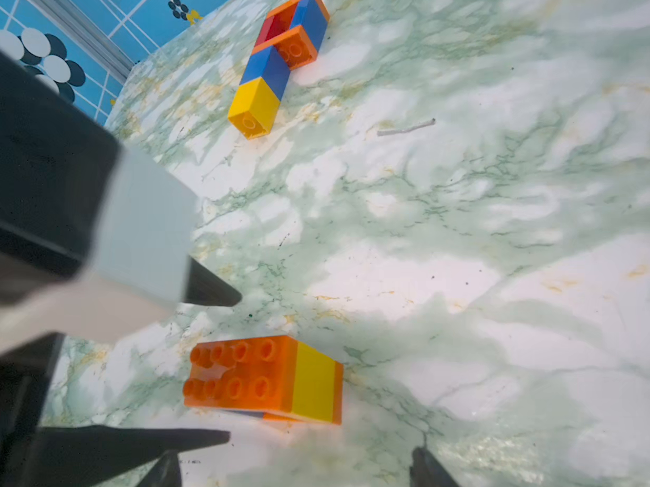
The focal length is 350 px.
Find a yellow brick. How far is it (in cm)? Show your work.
Location: (257, 103)
Opposite edges: (234, 100), (275, 116)
Span in pixels = sqrt((275 - 234)**2 + (116 - 100)**2) = 44 px
Physical span ~ 4.2 cm
Distance from the camera = focal length * physical span / span in pixels = 350 * 4.2 / 44 = 33.4 cm
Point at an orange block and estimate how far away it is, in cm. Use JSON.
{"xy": [271, 376], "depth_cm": 15.9}
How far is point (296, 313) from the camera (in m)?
0.24
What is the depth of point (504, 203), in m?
0.19
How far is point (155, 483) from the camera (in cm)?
7.9
